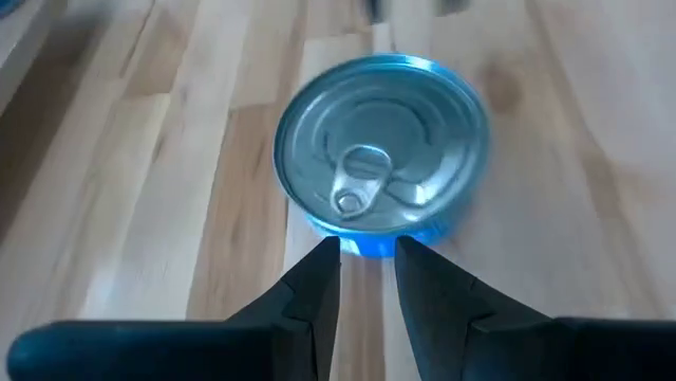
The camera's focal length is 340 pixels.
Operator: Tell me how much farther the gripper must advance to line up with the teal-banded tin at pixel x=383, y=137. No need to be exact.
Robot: About 62mm.
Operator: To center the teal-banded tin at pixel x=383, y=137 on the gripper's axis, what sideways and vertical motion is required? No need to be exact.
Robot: You'd go 10mm right and 26mm up.
